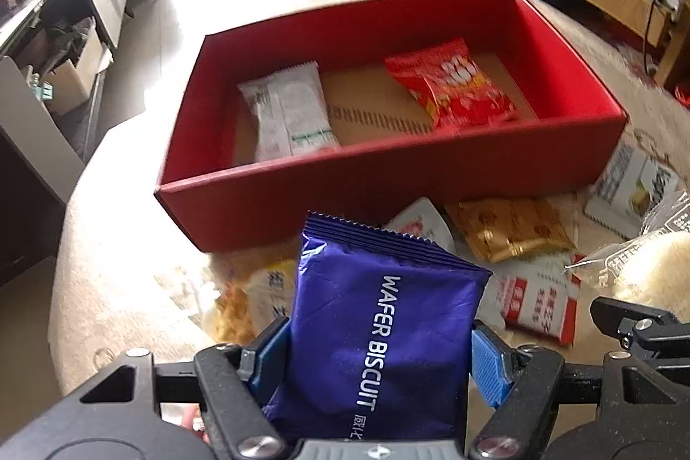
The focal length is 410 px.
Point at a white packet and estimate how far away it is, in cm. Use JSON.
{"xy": [290, 113], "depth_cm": 28.1}
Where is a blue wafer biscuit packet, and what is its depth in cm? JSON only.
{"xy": [380, 328], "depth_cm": 13.4}
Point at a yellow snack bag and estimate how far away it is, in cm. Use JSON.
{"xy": [255, 296], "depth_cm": 19.5}
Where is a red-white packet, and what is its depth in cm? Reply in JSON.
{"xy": [538, 301], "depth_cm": 21.3}
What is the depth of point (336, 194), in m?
0.220
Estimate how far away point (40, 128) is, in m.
0.369
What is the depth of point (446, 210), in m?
0.241
